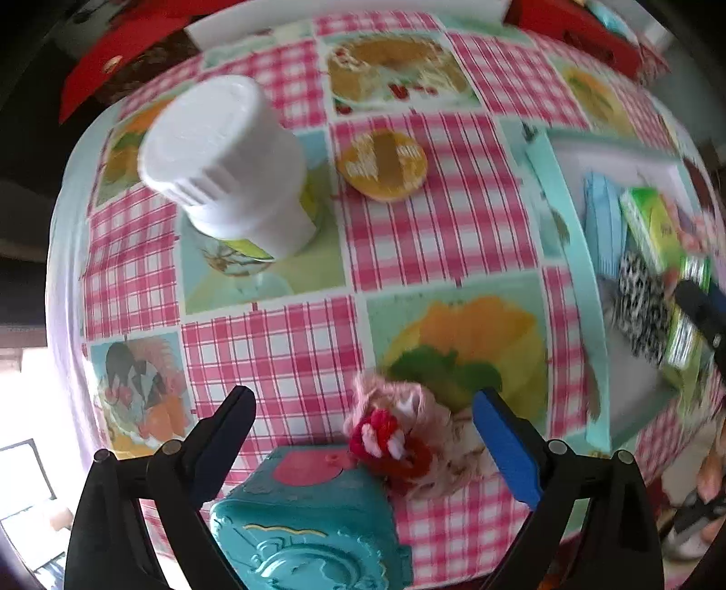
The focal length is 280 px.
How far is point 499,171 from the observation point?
156mm

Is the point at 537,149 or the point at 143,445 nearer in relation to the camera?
the point at 537,149

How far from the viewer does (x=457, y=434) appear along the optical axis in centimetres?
13.1

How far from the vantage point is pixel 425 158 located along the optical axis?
14.4 centimetres

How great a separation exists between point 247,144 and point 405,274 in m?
0.11

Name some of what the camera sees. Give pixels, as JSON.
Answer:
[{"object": "pink knit toy", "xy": [404, 431]}]

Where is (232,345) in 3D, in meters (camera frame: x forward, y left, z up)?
(0.160, 0.081, -0.021)

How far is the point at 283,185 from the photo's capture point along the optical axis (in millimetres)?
95

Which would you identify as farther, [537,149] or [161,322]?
[161,322]

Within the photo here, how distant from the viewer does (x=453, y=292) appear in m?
0.15

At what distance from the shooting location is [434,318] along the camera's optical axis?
155mm

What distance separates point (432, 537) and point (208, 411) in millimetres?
184

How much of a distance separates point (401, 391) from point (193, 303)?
14.3cm

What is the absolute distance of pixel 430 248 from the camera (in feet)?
0.52

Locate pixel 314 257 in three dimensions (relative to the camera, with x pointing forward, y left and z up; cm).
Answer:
(16.0, 2.8, 3.2)

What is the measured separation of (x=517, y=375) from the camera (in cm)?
15.2

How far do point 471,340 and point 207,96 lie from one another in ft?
0.57
